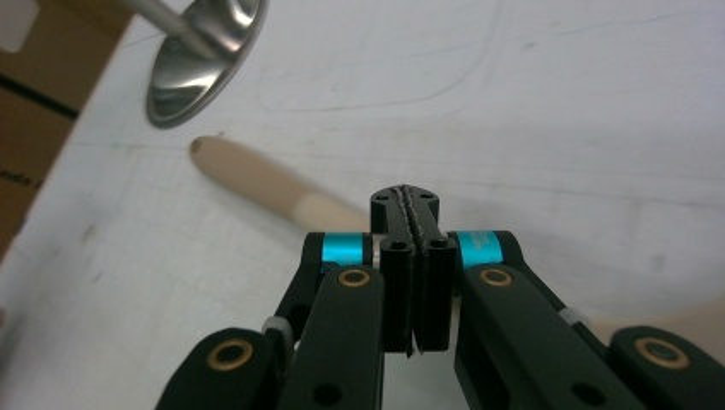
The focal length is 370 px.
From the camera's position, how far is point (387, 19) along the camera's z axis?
0.183 m

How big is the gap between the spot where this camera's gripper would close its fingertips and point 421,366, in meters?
0.045

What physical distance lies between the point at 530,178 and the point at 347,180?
0.073 m

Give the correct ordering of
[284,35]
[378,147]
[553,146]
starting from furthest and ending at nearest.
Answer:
1. [284,35]
2. [378,147]
3. [553,146]

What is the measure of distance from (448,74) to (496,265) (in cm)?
10.0

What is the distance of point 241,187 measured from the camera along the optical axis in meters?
0.194

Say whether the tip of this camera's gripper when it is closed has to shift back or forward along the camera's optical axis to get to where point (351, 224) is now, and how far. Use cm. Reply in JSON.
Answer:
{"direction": "forward", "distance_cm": 2.7}

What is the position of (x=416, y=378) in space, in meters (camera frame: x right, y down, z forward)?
(0.017, 0.054, 0.115)

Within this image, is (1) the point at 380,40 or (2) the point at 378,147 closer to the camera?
(2) the point at 378,147

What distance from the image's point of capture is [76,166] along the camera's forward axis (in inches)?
14.59

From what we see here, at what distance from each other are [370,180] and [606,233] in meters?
0.084

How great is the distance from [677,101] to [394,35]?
11.6cm

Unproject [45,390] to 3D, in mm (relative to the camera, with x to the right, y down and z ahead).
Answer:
(-207, 122, 241)

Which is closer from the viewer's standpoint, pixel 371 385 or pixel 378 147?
pixel 371 385

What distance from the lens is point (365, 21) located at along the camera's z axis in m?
0.193

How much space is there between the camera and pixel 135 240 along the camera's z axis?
24.6 centimetres

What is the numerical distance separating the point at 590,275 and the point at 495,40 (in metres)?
0.094

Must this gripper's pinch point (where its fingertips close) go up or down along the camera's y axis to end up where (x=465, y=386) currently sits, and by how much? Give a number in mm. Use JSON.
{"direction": "down", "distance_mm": 30}

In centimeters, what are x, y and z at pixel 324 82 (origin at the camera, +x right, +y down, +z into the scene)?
(-2.0, -6.3, 19.4)

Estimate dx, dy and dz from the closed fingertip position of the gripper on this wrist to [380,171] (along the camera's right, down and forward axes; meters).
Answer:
(-0.002, -0.020, 0.039)

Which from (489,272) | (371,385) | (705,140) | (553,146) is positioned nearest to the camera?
(371,385)

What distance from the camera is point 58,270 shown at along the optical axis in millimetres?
301

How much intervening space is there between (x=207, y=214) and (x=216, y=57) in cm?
12.6

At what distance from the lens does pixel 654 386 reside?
0.048 metres

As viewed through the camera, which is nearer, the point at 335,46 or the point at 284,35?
the point at 335,46

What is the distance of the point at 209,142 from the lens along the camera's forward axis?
0.760 ft

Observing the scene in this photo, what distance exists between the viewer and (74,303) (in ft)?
0.865
